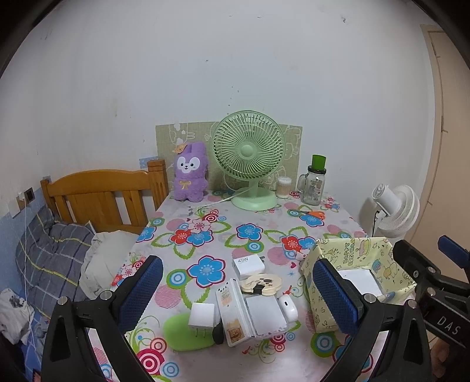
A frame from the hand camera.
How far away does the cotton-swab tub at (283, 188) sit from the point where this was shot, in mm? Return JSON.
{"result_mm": 690}

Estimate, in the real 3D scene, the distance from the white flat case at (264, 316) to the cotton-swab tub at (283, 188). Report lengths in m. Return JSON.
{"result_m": 0.522}

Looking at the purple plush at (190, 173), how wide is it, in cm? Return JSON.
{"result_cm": 12.1}

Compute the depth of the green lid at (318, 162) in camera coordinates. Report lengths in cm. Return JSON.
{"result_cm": 58.4}

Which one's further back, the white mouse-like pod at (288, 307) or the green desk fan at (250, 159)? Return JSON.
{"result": "green desk fan"}

